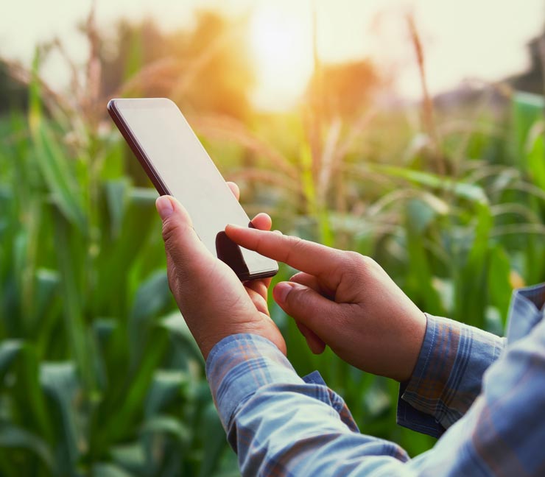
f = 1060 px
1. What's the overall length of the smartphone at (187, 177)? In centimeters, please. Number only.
14.0
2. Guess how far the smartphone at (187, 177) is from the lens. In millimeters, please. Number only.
671
